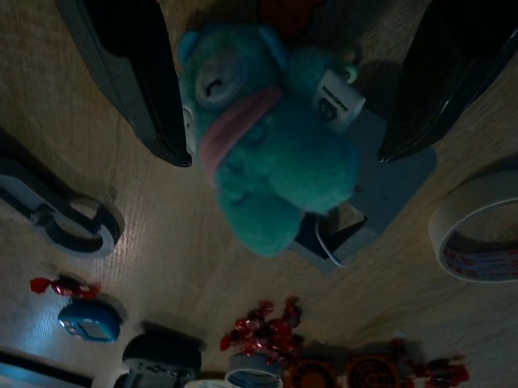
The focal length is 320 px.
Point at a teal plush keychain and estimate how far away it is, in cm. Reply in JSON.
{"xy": [269, 111], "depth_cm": 11.5}
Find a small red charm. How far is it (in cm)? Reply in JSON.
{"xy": [65, 286], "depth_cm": 32.2}
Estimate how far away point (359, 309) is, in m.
0.306
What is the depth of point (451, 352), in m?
0.350
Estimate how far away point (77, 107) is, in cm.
18.1
